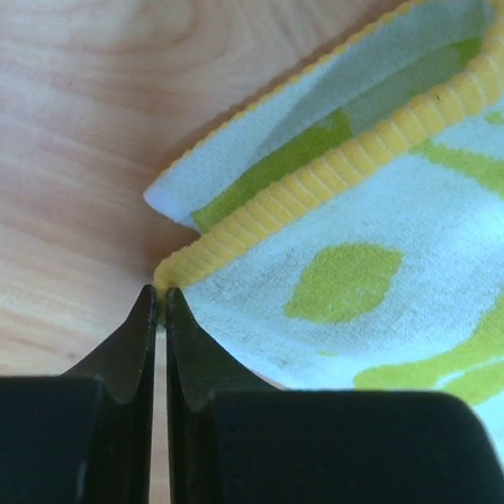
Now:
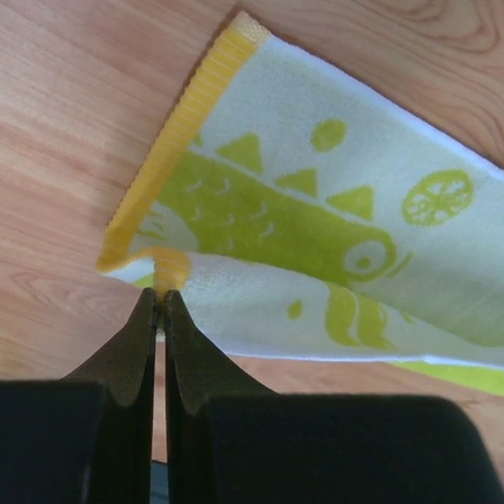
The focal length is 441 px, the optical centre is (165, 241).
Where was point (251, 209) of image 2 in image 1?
hidden
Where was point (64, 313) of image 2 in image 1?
out of view
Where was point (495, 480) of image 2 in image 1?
on the gripper
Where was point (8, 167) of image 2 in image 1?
out of view
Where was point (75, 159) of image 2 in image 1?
out of view
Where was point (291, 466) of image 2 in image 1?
on the gripper
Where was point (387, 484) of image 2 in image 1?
on the gripper
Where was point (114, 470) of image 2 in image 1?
on the gripper
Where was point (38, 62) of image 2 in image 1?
out of view
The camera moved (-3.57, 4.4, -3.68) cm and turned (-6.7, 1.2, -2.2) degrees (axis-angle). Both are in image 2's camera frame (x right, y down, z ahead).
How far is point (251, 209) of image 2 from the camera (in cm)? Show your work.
In image 1: hidden, so can't triangulate
Depth: about 21.9 cm
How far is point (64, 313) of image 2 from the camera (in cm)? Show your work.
In image 1: out of view, so can't triangulate
Depth: about 26.6 cm
